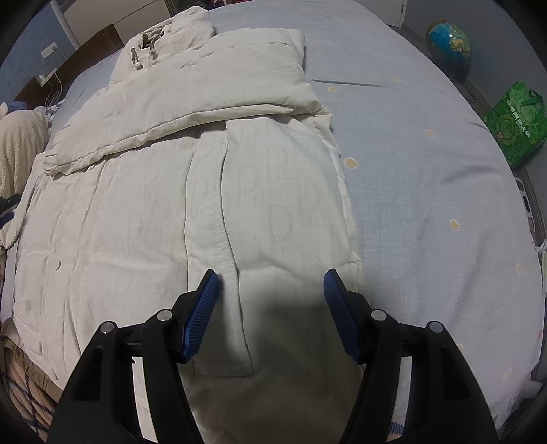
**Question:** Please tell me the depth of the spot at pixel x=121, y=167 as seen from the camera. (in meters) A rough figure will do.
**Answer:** about 0.18 m

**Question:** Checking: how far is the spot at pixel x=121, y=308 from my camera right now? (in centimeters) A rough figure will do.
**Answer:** about 11 cm

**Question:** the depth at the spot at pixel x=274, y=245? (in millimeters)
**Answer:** about 116 mm

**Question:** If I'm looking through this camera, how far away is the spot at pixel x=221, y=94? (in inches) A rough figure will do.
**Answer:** about 6 in

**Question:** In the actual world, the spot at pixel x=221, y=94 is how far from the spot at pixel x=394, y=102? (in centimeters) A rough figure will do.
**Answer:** about 20 cm

